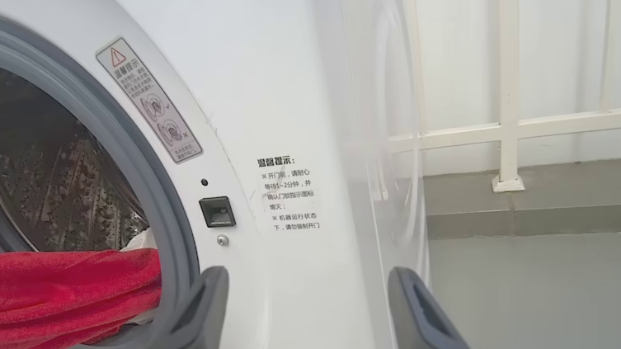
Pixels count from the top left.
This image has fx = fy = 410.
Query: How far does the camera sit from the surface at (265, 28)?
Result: Its depth is about 19 cm.
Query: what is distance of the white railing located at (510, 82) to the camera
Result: Estimated at 82 cm.
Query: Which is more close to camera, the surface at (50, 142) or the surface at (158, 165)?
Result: The surface at (158, 165) is closer to the camera.
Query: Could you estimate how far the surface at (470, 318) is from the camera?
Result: Approximately 70 cm.
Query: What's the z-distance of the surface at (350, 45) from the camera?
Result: Approximately 22 cm.
